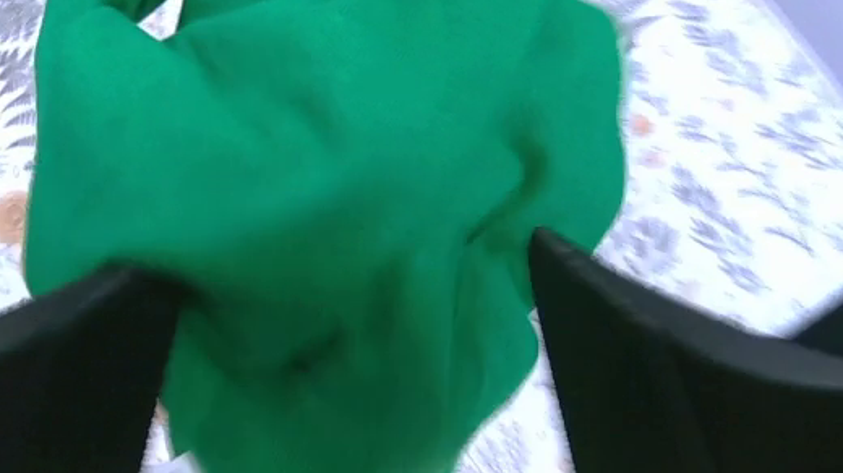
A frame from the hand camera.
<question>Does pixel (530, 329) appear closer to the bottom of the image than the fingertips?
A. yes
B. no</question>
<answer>A. yes</answer>
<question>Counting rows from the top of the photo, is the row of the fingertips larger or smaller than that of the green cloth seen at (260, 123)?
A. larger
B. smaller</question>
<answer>A. larger</answer>
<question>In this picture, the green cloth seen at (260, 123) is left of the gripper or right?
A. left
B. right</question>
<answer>A. left</answer>
